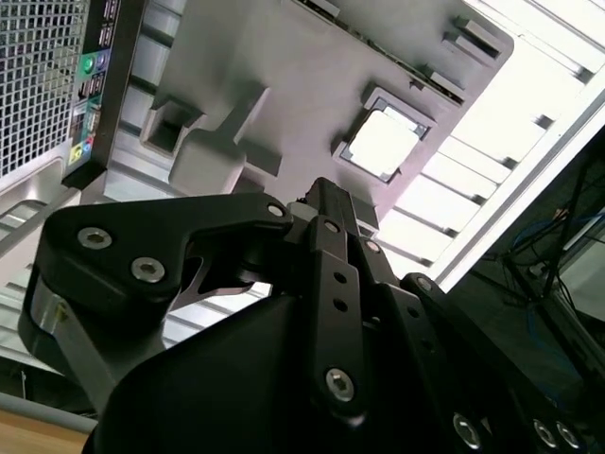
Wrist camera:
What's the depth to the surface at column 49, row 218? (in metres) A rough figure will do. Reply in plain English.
That's 0.07 m.
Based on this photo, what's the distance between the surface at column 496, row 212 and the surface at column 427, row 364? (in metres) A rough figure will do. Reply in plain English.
Roughly 0.31 m in a straight line.
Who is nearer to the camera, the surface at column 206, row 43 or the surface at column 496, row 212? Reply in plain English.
The surface at column 206, row 43, it seems.
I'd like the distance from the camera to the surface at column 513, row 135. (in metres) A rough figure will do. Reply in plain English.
Roughly 0.30 m from the viewpoint.
